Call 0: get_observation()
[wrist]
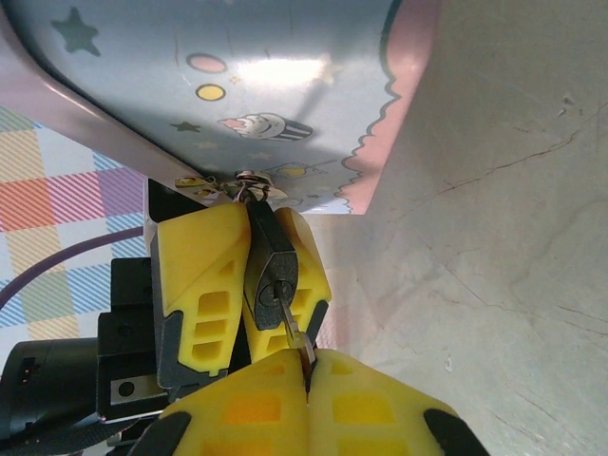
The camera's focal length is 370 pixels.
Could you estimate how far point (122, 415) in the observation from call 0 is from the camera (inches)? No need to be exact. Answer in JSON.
{"estimate_in": 6}
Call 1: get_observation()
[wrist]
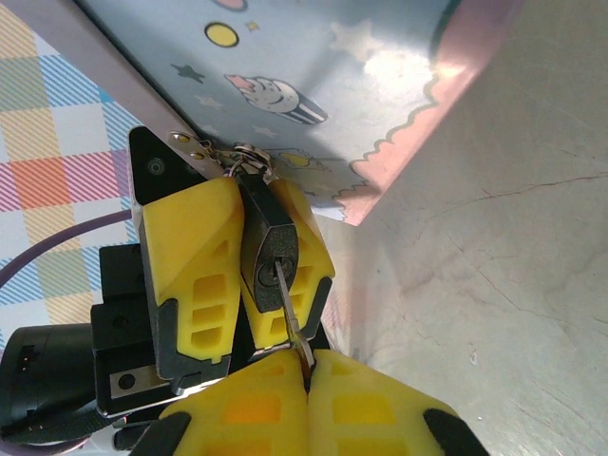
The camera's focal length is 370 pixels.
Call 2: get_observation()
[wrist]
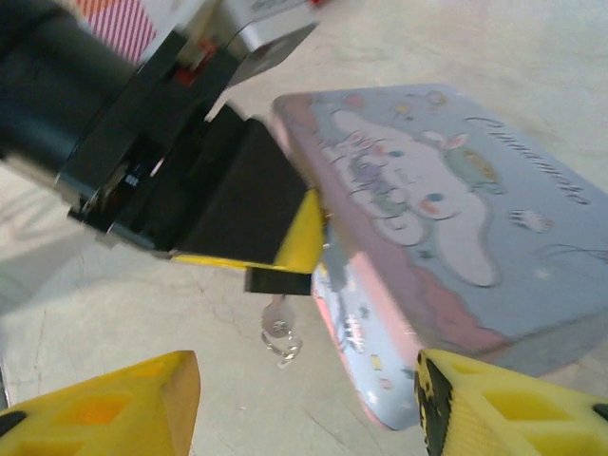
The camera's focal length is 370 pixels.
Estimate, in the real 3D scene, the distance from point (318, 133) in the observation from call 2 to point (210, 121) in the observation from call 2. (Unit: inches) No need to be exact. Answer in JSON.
{"estimate_in": 3}
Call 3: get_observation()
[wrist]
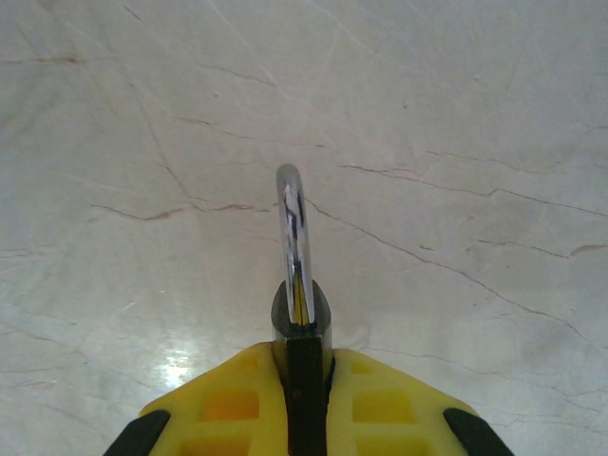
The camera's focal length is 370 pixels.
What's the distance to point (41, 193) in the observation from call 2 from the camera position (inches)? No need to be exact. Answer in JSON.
{"estimate_in": 17}
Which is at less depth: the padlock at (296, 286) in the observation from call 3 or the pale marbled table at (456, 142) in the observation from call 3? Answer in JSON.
{"estimate": "padlock"}
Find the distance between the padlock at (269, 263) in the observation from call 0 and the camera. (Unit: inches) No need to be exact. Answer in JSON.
{"estimate_in": 4}
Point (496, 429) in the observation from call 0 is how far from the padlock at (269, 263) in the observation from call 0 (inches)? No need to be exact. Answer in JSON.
{"estimate_in": 5}
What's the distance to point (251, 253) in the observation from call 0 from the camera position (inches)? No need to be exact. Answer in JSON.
{"estimate_in": 5}
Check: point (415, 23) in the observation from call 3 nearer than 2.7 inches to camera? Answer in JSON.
{"estimate": false}
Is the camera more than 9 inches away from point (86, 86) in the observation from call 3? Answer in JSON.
{"estimate": false}
